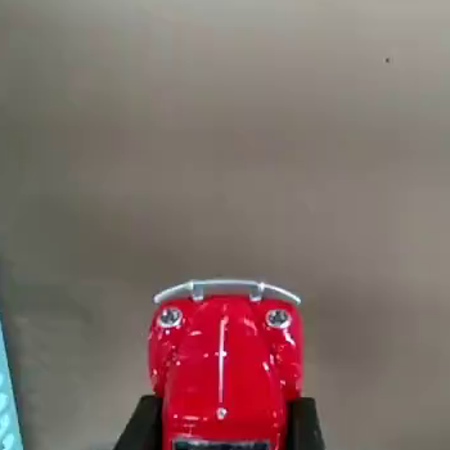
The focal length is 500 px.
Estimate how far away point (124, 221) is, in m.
0.406
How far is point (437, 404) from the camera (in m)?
0.456
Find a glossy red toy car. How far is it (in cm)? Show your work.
Pixel: (224, 336)
Edge pixels: (163, 421), (286, 421)
Size in the image = 286 - 163 = 123 px
Actual size ≈ 3.2 cm
Depth = focal length × actual size / size in the image = 500 × 3.2 / 123 = 13.0 cm
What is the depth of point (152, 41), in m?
0.373
